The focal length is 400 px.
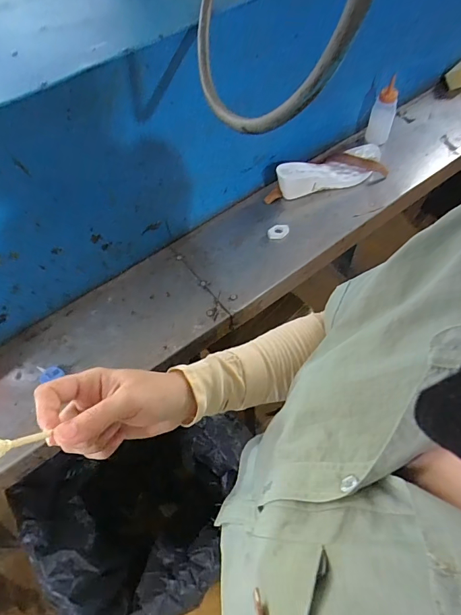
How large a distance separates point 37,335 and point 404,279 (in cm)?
62.8

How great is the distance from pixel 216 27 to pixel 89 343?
52.6 centimetres

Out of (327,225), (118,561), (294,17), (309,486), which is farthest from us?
(118,561)

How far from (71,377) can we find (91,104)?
37.9 cm

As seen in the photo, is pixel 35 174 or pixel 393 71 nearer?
pixel 35 174

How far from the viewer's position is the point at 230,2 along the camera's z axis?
53.4cm

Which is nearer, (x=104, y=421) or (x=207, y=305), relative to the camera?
(x=104, y=421)

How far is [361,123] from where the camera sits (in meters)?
0.91

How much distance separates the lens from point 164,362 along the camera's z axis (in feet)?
2.19

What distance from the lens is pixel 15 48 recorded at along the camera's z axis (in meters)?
0.51

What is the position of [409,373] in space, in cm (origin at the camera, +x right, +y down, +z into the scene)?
(10.9, 4.0, 24.1)

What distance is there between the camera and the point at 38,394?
0.960 feet

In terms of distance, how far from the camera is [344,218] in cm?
80.8

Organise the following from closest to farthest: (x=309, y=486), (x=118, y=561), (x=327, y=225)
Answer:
(x=309, y=486), (x=327, y=225), (x=118, y=561)

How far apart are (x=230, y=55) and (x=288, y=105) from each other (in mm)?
394

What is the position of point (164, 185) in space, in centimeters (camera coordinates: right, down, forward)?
(-11.5, -21.3, 69.0)

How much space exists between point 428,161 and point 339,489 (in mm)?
847

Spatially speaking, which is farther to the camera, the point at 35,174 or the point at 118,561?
the point at 118,561

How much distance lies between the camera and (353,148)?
88.4 cm

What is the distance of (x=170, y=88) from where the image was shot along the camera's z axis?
569mm

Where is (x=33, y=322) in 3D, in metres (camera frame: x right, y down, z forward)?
(-0.350, 0.027, 0.703)

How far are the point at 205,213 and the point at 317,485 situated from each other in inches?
24.31

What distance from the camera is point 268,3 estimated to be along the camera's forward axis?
1.846 ft
